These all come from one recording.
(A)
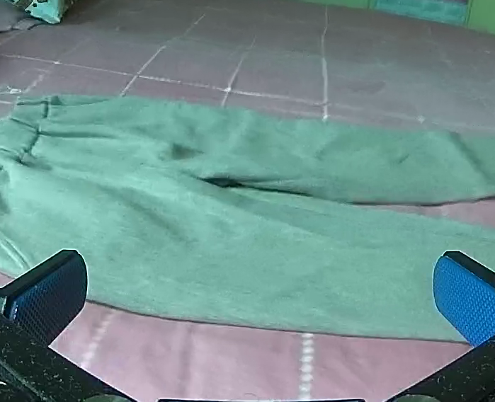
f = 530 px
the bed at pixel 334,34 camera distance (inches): 46
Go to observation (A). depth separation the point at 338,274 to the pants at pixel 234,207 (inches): 3
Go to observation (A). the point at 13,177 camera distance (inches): 20
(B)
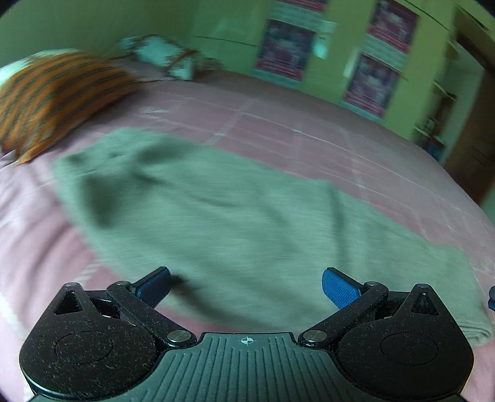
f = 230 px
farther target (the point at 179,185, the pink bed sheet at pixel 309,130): pink bed sheet at pixel 309,130
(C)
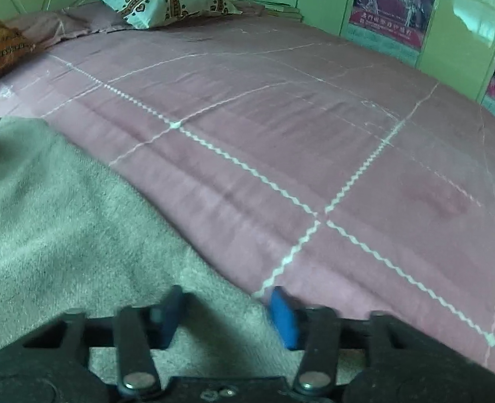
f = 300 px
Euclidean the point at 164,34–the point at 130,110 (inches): 15
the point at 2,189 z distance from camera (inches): 7
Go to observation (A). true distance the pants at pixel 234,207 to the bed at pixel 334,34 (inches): 31
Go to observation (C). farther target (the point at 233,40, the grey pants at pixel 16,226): point at 233,40
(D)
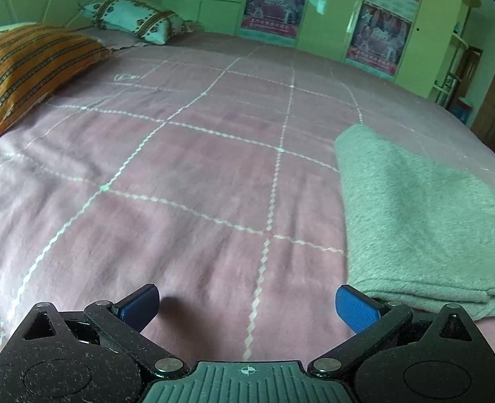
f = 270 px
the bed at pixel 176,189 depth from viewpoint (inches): 9
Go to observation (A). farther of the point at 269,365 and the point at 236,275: point at 236,275
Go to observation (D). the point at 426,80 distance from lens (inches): 62
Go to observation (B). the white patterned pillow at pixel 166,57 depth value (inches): 27
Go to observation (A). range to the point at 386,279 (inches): 18
